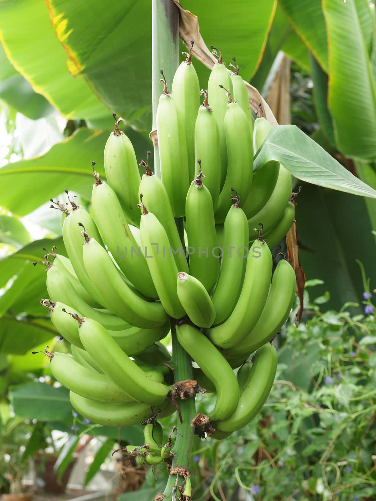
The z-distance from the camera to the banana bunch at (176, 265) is 68.9 cm.
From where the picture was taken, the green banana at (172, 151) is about 69.4 cm away.
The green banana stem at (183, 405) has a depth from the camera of 66.9 cm.
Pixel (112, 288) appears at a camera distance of 65.5 cm.
